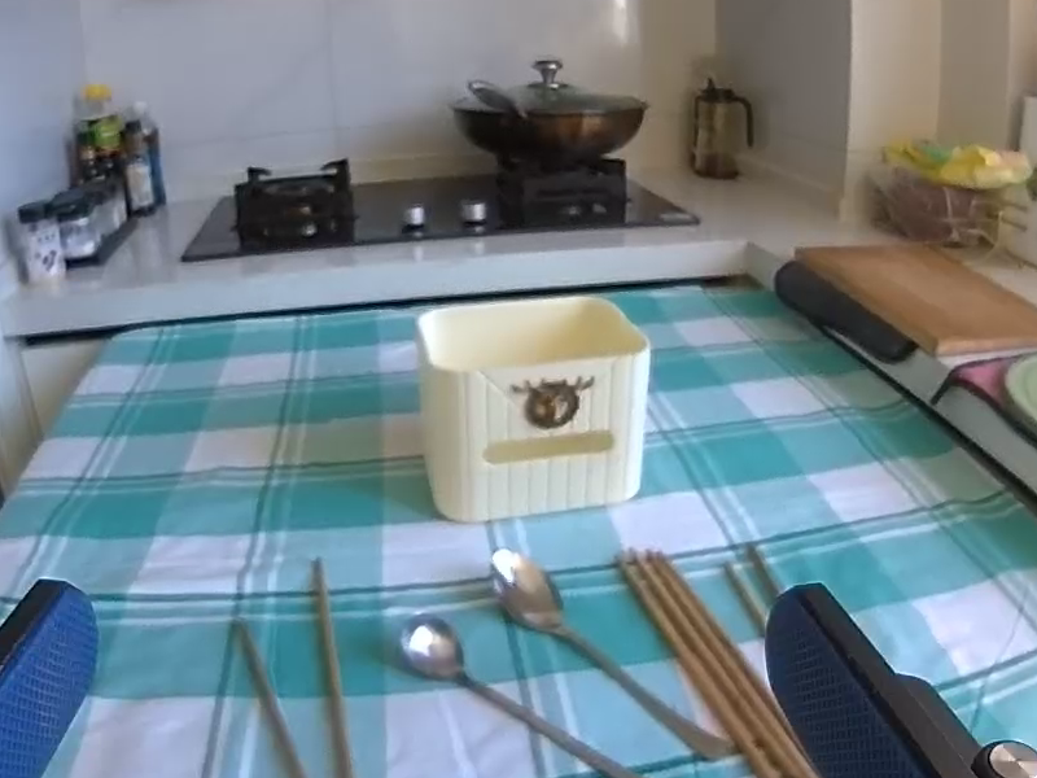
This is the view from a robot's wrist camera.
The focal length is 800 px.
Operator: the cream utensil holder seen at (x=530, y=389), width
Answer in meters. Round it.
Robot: roughly 0.16 meters
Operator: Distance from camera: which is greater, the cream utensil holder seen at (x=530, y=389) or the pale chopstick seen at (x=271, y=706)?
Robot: the cream utensil holder
